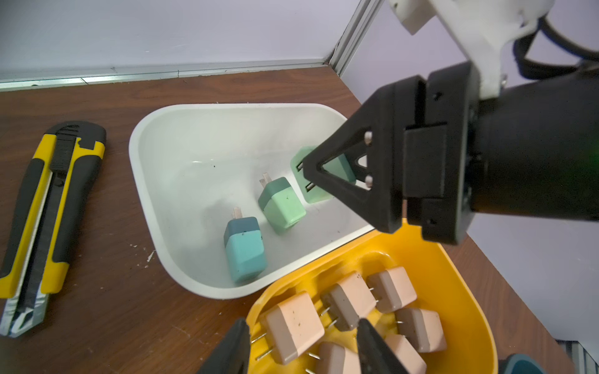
Query: How much lateral travel brings the tool tip in line with the yellow tray at <453, 275> in inches? Round it.
Result: right 7 inches
Query: Gripper aimed at the pink plugs at <293, 323>, within 1.7 inches? Yes or no?
Result: no
Query: What's the distance to the pink plugs at <293, 323> from the camera position in inches? Round it.
Result: 7 inches
Query: 3.1 inches forward along the gripper axis — would that still leave it short of the yellow tray at <453, 275>? Yes or no?
Result: yes
